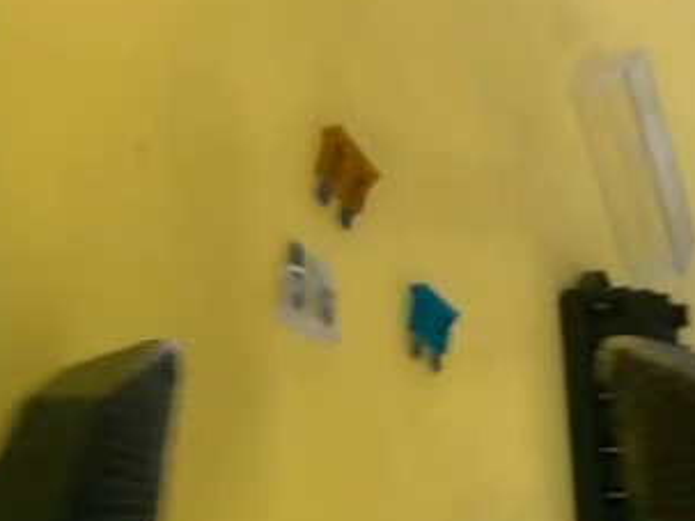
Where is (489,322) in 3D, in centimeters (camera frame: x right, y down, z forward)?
(4.1, 1.8, 26.7)

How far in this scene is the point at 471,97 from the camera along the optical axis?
0.944ft

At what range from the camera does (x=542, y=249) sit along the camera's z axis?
311mm

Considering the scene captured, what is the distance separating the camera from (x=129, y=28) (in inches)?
6.55

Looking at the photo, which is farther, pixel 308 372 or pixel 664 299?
pixel 664 299

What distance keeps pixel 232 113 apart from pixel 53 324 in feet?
0.22

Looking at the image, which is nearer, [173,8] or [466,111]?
[173,8]

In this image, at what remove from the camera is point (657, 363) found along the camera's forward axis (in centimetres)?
8.8

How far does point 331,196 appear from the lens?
20.8 centimetres

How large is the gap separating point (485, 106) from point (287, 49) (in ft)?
0.34

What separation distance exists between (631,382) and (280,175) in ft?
0.38

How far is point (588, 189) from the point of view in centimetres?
35.9

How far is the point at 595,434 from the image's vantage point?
0.968 ft

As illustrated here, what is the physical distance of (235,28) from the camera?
7.63 inches

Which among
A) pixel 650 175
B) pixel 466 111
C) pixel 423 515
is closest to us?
pixel 423 515

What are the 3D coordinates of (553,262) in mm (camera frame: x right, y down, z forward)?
(71, 1, 317)

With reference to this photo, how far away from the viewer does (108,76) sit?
0.522 ft

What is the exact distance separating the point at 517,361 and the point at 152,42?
6.15 inches

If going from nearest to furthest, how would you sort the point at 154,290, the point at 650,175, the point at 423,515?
the point at 154,290, the point at 423,515, the point at 650,175

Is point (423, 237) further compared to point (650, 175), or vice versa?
point (650, 175)

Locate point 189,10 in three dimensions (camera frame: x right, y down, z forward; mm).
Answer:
(-32, -51, 182)

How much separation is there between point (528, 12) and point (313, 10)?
0.490 ft
